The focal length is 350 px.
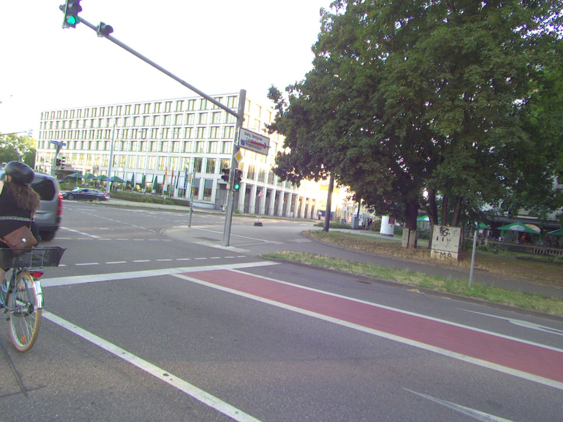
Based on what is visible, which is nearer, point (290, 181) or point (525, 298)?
point (525, 298)

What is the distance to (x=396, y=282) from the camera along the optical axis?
10.1 metres

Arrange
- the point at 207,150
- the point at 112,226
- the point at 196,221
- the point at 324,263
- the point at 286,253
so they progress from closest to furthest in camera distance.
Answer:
1. the point at 324,263
2. the point at 286,253
3. the point at 112,226
4. the point at 196,221
5. the point at 207,150

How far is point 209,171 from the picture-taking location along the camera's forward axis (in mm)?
72258

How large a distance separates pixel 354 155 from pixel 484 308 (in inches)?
276

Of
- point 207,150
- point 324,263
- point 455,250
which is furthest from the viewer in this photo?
point 207,150

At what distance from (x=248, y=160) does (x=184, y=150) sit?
15480 millimetres

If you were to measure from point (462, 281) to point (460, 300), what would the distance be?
1778 mm

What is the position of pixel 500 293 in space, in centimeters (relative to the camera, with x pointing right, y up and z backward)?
(627, -227, -976)

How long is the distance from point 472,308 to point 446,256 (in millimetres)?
7948

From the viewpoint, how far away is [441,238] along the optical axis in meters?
15.6

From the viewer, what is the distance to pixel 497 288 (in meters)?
11.0

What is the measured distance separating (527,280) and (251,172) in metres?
64.1

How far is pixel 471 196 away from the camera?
12.1 meters

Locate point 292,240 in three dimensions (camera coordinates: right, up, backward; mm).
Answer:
(628, -1623, -19681)

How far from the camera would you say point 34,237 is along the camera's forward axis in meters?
3.36

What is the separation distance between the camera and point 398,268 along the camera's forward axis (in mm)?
13292

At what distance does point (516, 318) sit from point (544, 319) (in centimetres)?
81

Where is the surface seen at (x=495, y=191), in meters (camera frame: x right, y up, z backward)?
(8.00, 0.69, -12.88)

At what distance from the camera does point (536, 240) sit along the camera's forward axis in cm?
3891

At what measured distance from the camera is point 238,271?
30.4ft

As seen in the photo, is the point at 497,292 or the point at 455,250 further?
the point at 455,250

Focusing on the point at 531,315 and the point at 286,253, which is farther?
the point at 286,253
